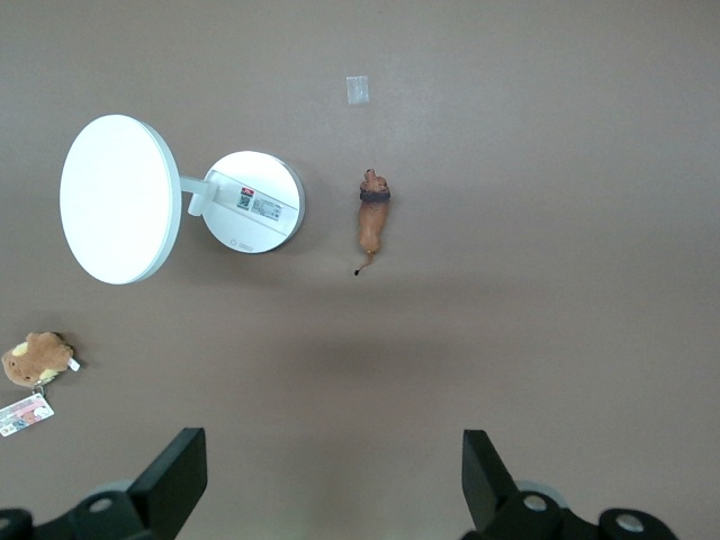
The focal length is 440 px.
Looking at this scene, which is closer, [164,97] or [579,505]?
[164,97]

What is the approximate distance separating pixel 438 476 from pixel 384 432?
0.326 ft

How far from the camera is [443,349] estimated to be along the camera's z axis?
56.2cm

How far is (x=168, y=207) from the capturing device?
0.932 feet

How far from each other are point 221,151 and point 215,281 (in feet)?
0.535

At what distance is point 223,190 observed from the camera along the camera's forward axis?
1.674 ft

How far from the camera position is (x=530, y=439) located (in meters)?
0.581

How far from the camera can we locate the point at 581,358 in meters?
0.556

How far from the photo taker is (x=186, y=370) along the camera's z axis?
0.585 metres

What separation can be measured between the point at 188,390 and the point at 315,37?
1.565 ft

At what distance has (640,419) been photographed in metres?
0.569

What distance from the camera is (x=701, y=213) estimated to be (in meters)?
0.515

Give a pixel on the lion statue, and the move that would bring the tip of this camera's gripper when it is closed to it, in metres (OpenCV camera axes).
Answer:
[372, 219], offset (0.021, -0.124, 0.324)

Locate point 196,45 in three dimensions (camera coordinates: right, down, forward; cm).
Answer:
(-19.5, -26.8, 50.5)

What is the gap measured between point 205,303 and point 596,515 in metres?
0.605

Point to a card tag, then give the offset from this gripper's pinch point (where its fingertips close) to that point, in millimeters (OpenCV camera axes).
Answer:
[25, 414], offset (-462, 133, 440)

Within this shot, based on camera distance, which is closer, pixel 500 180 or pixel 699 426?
pixel 500 180

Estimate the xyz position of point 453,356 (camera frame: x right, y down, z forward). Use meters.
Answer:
(0.117, 0.105, 0.564)
